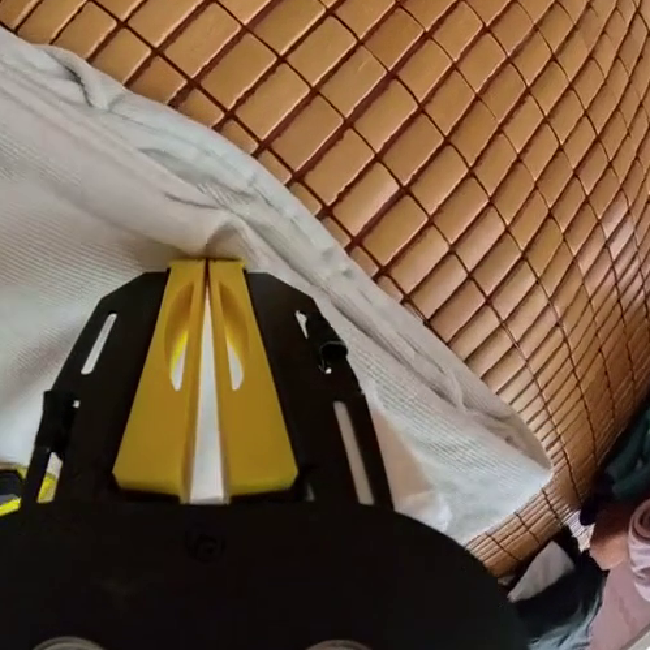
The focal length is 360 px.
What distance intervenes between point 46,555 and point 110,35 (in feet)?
0.69

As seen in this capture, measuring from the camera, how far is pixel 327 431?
7.5 centimetres

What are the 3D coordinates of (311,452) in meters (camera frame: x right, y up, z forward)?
(-0.002, -0.025, 0.071)

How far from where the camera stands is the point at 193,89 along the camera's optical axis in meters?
0.15

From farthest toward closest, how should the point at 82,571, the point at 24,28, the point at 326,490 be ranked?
1. the point at 24,28
2. the point at 326,490
3. the point at 82,571

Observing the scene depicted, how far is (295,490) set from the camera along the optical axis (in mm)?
67

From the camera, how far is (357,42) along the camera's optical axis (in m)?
0.17

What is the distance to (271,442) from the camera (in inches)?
2.80

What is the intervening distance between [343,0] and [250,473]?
0.22 metres

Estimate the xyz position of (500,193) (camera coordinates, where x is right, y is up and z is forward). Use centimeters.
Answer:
(12.4, 8.1, 23.0)

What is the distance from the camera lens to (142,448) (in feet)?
0.20

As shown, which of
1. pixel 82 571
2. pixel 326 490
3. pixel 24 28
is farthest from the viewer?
pixel 24 28

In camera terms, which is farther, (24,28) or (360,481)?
(24,28)

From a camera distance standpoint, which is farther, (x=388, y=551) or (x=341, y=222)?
(x=341, y=222)

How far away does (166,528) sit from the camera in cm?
4.8

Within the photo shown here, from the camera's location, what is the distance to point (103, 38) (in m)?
0.12

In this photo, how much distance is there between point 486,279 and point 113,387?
0.793 ft

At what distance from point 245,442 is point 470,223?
212 millimetres

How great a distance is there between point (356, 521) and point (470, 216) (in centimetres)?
21.6

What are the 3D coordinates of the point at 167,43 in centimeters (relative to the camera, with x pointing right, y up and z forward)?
(-7.1, 14.1, 13.3)

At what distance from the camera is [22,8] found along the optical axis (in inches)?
3.73

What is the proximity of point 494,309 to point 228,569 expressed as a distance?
0.841ft

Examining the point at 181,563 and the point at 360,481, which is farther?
the point at 360,481
